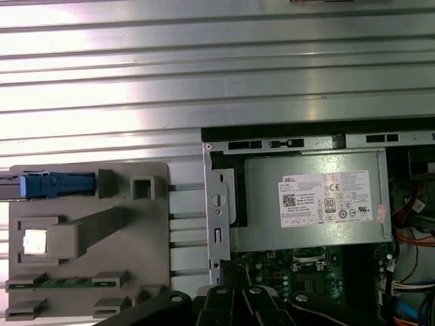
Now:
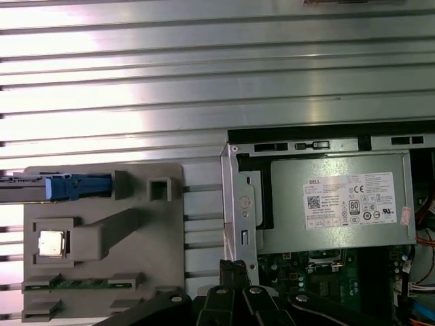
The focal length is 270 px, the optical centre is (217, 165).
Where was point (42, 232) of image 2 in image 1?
[27, 231]
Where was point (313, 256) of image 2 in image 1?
[298, 255]
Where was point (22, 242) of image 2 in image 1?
[7, 241]
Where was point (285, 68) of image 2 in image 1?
[271, 67]
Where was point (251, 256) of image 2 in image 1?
[225, 254]
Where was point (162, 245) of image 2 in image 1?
[147, 244]
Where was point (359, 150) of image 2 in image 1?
[333, 148]
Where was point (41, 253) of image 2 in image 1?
[25, 252]
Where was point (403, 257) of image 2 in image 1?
[388, 256]
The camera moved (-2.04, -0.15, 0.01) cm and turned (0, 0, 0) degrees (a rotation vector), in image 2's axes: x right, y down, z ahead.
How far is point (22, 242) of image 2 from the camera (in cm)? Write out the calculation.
Same point in image 1: (7, 241)
Lens distortion: small
Corrected for the turn = (7, 241) rotated by (0, 0, 0) degrees = (7, 241)
Parallax in x = 7 − 22 = -15 px
Pixels from centre = 7 − 217 = -210 px
Depth = (focal length × move right − pixels from centre × move ahead) / parallax = (270 × (-2.04) − (-210) × 0.01) / (-15) = (-550.8 − (-2.1)) / (-15) = -548.7 / (-15) = 36.6 cm
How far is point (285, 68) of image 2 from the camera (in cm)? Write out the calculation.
Same point in image 1: (271, 67)
Lens distortion: small
Corrected for the turn = (271, 67) rotated by (0, 0, 0) degrees = (271, 67)
Parallax in x = 271 − 285 = -14 px
Pixels from centre = 271 − 217 = 54 px
Depth = (focal length × move right − pixels from centre × move ahead) / parallax = (270 × (-2.04) − 54 × 0.01) / (-14) = (-550.8 − 0.54) / (-14) = -551.34 / (-14) = 39.4 cm
